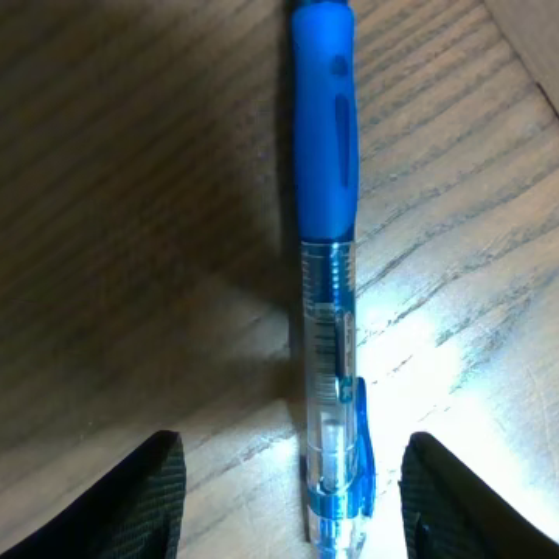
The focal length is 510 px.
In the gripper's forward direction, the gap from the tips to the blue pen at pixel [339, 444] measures 0.008 m.
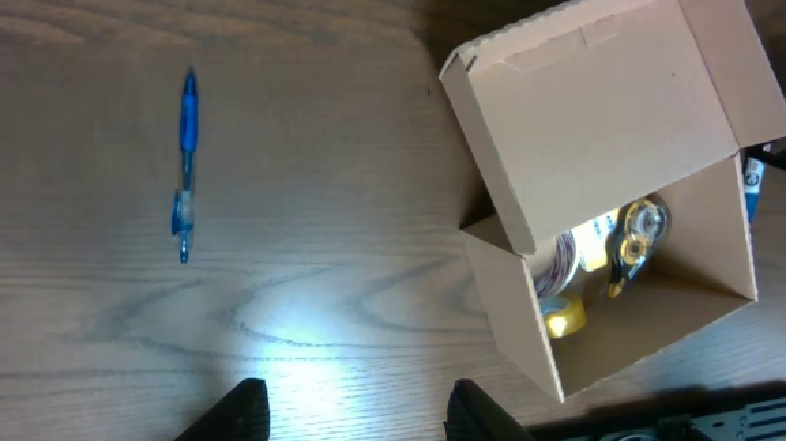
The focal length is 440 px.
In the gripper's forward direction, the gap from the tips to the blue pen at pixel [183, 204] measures 0.251 m.
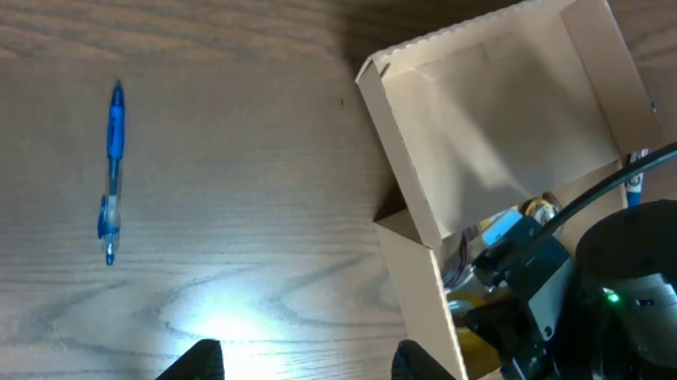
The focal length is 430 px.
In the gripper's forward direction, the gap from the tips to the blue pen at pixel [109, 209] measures 0.239 m.
